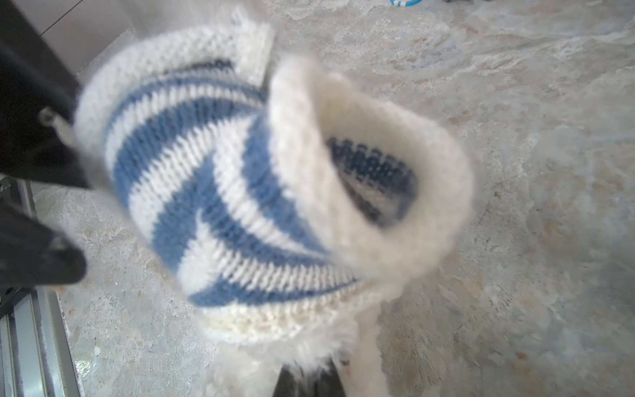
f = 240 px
Give me the range from the camera to the point at 519,74.
Answer:
21.9 centimeters
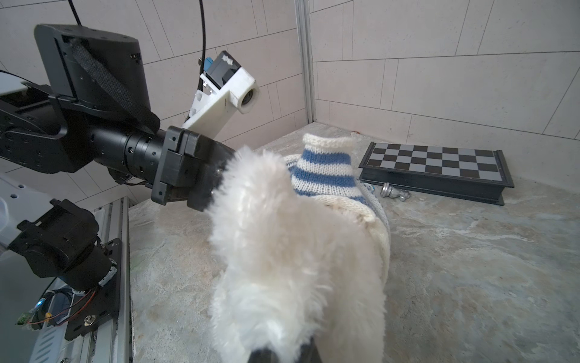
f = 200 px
Give me the range from the camera to the point at 163,138.
Answer:
20.4 centimeters
